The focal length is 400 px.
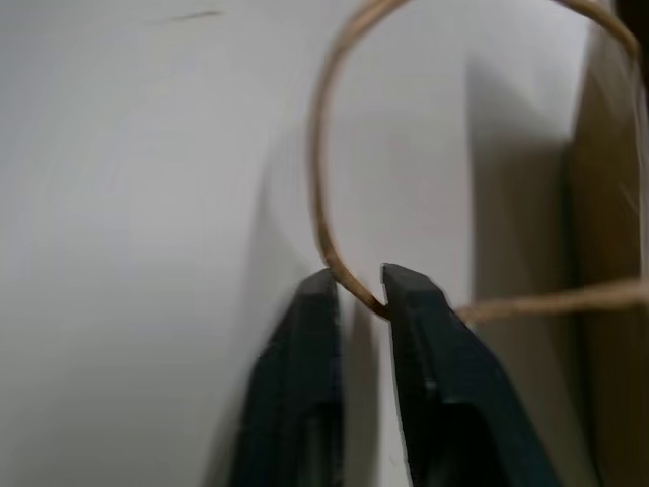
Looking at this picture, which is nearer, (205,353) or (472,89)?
(205,353)

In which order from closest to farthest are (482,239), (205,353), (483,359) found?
(483,359)
(205,353)
(482,239)

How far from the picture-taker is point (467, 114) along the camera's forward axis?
17.0cm

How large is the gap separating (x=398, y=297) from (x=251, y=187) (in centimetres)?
4.7

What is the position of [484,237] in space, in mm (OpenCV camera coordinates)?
(61, -2, 148)

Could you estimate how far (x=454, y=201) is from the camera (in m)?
0.146

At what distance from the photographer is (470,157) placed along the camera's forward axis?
161mm

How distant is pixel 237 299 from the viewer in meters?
0.093

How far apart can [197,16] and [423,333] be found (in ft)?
0.338

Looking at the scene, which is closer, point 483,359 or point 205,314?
point 483,359

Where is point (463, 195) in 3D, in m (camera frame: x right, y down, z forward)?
(0.055, -0.018, 0.150)

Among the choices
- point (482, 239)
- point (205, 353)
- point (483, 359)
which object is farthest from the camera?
point (482, 239)

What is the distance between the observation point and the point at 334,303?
0.079 m

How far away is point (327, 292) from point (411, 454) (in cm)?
3.3

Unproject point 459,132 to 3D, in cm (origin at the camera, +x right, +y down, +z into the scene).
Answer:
(5.7, -4.5, 16.2)

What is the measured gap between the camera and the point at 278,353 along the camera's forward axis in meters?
0.070

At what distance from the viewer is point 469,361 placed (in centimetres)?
6.4

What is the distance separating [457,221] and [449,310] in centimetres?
7.6

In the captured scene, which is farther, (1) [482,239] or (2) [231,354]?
(1) [482,239]

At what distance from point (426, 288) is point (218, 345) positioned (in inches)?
1.81

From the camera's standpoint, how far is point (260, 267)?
98 millimetres

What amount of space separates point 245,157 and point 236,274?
3.1 centimetres

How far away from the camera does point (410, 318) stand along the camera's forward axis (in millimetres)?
72
